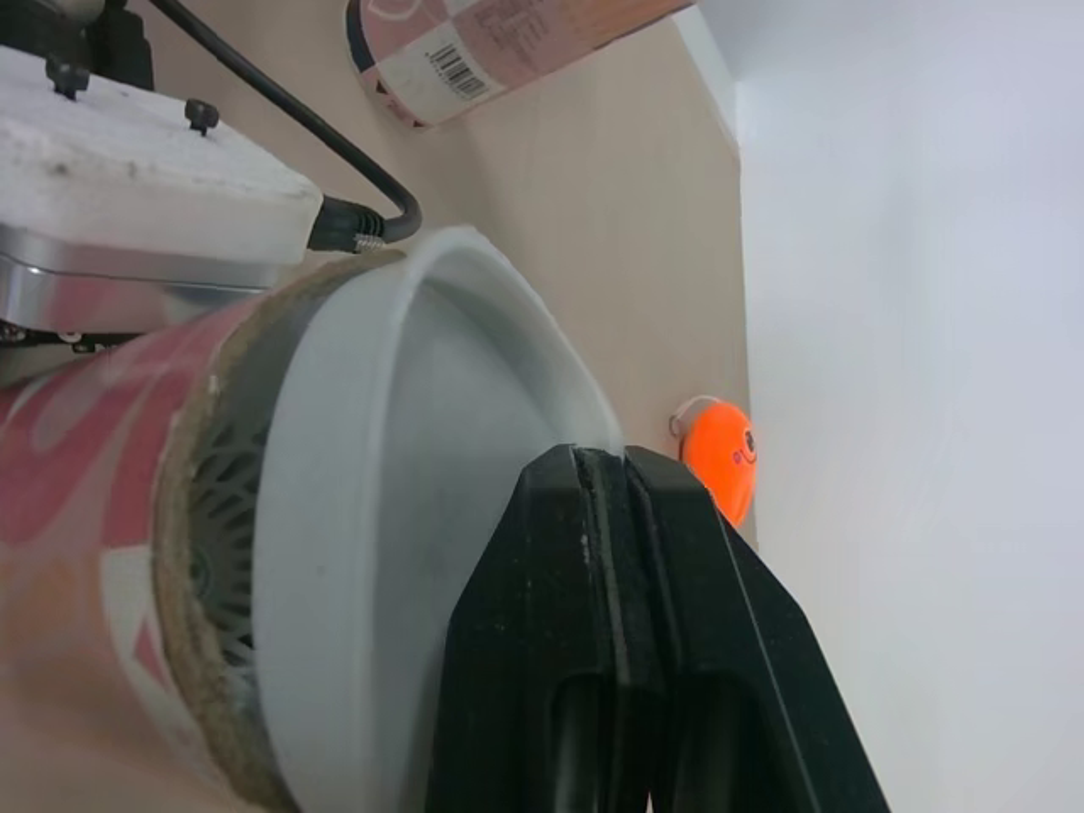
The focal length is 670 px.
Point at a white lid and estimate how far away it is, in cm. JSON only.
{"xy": [434, 376], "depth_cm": 9.8}
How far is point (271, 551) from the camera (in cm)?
6.3
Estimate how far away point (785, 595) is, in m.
0.064
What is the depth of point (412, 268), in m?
0.074
